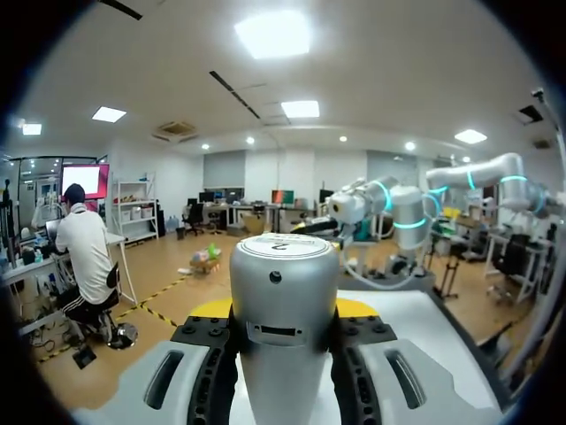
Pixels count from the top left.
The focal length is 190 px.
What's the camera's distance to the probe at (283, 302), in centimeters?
6.9 centimeters.
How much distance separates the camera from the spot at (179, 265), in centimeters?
258.9 centimeters.
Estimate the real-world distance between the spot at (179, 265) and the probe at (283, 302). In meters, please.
3.132 meters.
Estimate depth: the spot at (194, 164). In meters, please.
5.346 meters.
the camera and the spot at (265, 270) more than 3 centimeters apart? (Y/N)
Y.
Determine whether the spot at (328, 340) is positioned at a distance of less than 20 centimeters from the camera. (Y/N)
Y.
